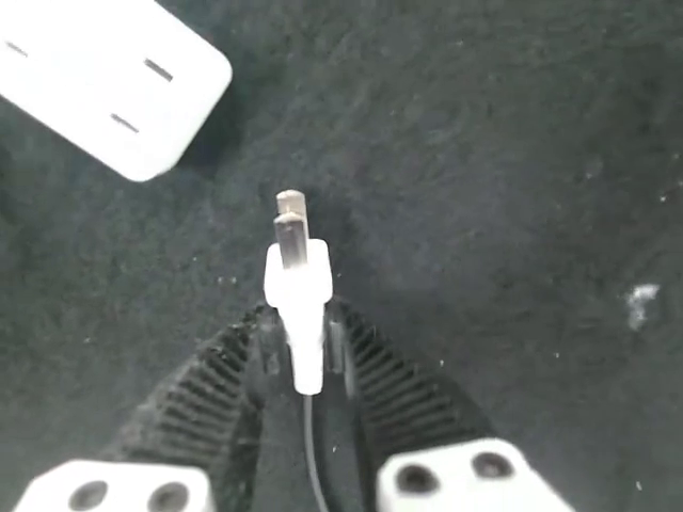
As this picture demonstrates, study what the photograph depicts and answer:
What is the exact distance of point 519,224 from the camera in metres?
0.12

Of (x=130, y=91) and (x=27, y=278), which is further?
(x=27, y=278)

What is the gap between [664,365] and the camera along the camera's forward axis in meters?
0.14

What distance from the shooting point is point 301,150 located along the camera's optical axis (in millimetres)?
113

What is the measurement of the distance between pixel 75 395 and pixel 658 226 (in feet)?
0.52

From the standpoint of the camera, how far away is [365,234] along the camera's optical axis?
0.12 m

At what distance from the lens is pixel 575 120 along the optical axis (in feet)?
0.38

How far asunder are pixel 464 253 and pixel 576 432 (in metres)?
0.07

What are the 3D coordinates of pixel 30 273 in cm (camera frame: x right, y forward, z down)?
(-7.3, 11.7, 0.6)

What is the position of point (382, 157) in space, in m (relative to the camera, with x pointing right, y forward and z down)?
(0.011, 0.115, -0.022)

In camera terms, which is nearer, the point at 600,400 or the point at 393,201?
the point at 393,201

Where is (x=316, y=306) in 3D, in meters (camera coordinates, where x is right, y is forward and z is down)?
(-0.005, 0.115, 0.014)

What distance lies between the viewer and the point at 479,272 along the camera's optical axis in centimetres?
12.6

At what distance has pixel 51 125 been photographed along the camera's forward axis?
0.09 meters

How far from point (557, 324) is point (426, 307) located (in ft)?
0.12

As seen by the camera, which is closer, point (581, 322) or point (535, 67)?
point (535, 67)

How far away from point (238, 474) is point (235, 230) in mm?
55

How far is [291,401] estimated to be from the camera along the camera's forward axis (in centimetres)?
13.3

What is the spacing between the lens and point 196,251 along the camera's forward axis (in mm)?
118

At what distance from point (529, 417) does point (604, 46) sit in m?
0.10

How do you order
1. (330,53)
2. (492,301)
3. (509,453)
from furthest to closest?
(492,301) → (330,53) → (509,453)

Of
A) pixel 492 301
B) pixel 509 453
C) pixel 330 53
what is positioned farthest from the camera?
pixel 492 301
